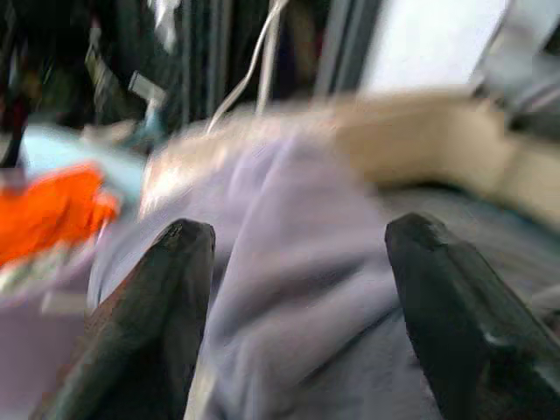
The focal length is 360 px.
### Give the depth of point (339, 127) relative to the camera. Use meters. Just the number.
0.278

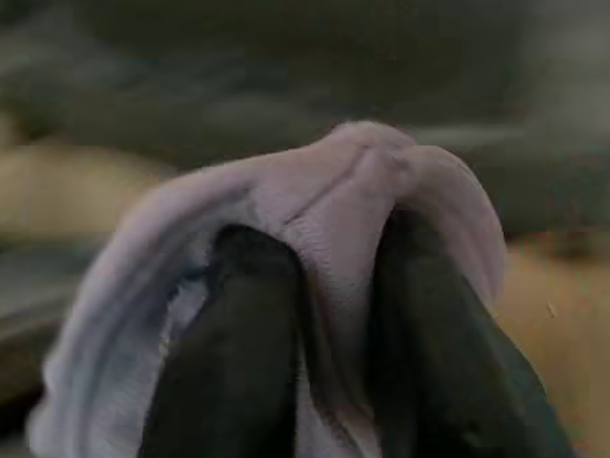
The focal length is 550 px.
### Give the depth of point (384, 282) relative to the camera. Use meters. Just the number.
0.073

